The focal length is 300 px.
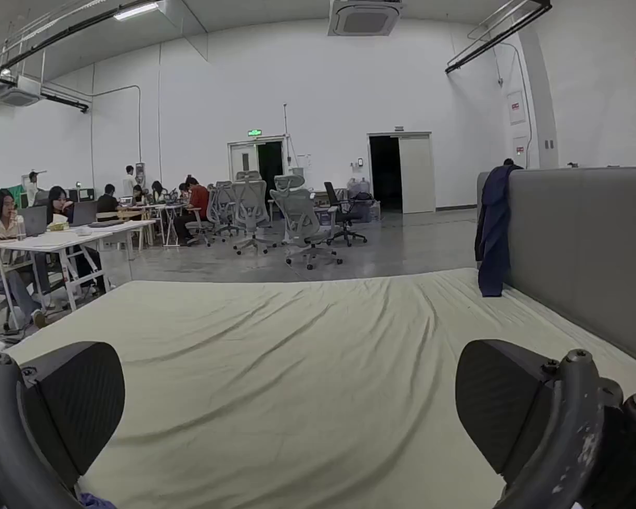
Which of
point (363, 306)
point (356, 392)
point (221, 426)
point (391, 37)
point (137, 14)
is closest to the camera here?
point (221, 426)

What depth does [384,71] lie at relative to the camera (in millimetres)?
6473

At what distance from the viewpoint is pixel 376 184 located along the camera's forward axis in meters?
7.476

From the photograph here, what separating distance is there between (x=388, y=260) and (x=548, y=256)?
9.068ft

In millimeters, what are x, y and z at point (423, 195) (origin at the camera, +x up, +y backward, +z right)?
(1465, -7327, 2788)

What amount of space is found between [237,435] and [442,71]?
8.630m

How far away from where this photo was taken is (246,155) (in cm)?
700.7

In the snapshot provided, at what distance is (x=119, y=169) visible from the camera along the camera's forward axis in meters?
6.916

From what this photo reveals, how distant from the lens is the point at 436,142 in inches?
273.90

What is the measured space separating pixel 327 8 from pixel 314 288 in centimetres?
747.0

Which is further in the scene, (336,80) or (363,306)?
(336,80)

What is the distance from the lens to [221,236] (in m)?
5.615

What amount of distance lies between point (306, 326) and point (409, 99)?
7421mm

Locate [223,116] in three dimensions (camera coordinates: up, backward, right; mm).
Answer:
(3485, -6701, -2426)

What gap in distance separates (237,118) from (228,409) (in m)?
7.409

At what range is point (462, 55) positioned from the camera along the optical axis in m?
6.298

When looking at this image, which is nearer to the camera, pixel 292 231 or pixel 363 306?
pixel 363 306

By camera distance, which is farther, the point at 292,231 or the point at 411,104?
the point at 411,104

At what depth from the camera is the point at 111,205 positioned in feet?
14.965

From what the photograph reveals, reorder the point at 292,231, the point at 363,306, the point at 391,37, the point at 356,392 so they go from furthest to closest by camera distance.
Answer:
the point at 391,37
the point at 292,231
the point at 363,306
the point at 356,392

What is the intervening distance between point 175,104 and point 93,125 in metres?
2.981

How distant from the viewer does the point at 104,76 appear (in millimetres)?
6157

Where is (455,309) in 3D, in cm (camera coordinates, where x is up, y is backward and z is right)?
(-22.8, -107.2, 53.3)
